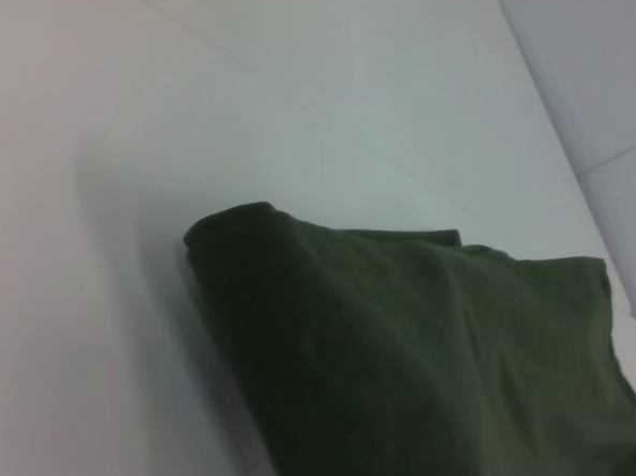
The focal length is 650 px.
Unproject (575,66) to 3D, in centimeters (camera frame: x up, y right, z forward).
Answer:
(23.2, 34.7, 90.0)

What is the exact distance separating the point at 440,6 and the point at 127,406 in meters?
0.638

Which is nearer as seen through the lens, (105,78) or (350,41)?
(105,78)

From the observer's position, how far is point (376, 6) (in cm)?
53.5

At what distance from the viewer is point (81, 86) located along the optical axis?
0.227 meters

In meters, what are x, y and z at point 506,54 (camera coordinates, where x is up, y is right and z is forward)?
(0.240, 0.246, 0.870)

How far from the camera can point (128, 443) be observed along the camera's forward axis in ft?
0.574

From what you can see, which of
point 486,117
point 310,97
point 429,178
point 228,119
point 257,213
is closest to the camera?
point 257,213

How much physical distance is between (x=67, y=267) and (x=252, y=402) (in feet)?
0.251

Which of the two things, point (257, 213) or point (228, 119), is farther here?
point (228, 119)

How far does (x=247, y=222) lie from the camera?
22.9cm

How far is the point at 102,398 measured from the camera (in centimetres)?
17.6

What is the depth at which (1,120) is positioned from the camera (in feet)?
0.637

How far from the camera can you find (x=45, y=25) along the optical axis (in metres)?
0.228

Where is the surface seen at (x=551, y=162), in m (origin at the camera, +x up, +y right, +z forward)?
(0.088, 0.272, 0.775)

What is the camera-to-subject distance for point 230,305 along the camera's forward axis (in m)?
0.223

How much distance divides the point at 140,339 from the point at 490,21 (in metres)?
0.817

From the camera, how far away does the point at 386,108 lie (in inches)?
17.58

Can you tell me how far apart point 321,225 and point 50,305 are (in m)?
0.152

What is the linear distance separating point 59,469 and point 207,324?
7.2cm

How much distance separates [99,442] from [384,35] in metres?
0.420

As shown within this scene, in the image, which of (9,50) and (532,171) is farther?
(532,171)

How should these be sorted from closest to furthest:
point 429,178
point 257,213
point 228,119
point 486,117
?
1. point 257,213
2. point 228,119
3. point 429,178
4. point 486,117
